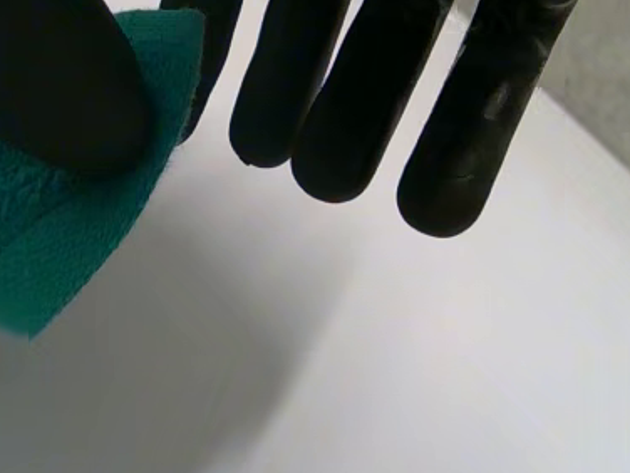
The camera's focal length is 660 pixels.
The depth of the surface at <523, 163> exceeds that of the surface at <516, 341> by 156 mm.
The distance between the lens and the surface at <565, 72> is 611 mm.
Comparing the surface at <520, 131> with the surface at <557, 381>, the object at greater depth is the surface at <520, 131>.
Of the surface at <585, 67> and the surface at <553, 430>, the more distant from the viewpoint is the surface at <585, 67>.
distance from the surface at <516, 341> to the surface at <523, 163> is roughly 189 mm
